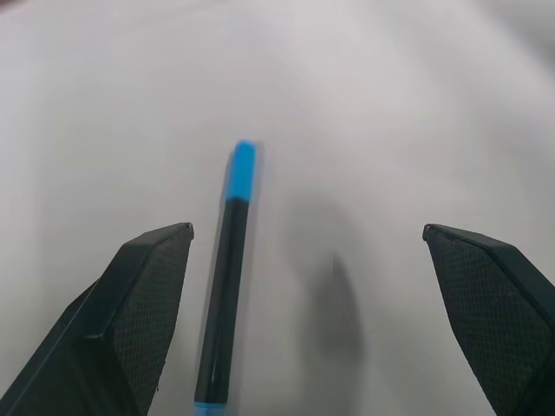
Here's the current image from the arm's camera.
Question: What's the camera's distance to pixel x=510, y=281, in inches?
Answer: 2.6 inches

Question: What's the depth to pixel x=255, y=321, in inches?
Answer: 5.2 inches

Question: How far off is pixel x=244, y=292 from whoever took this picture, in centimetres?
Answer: 13.9 centimetres

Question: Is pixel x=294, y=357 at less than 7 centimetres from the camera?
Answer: no

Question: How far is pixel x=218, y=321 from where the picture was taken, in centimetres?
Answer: 13.0 centimetres

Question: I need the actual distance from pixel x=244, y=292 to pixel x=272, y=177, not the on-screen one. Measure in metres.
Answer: 0.058 metres

